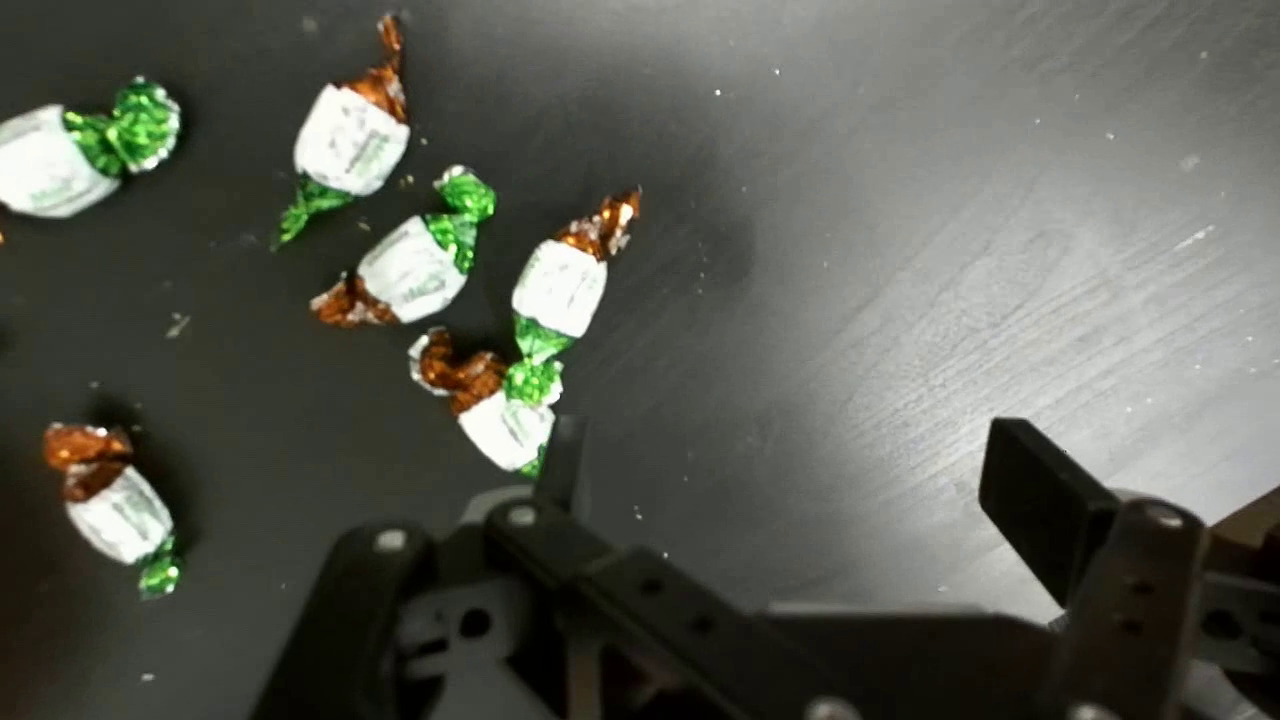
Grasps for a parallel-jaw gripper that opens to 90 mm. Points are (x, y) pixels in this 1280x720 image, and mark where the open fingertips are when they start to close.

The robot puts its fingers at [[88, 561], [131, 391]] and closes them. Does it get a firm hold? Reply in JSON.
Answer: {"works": true}

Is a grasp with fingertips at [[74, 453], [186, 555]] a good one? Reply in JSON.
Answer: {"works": false, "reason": "too_narrow"}

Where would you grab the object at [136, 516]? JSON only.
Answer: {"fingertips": [[62, 529], [201, 483]]}

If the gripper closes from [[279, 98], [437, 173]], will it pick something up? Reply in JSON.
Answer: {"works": true}

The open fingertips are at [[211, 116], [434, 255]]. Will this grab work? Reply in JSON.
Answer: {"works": false, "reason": "blocked"}

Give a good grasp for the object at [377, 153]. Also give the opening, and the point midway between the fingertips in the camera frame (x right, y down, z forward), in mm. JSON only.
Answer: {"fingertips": [[286, 107], [423, 182]], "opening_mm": 35, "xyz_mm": [-71, -53, 180]}

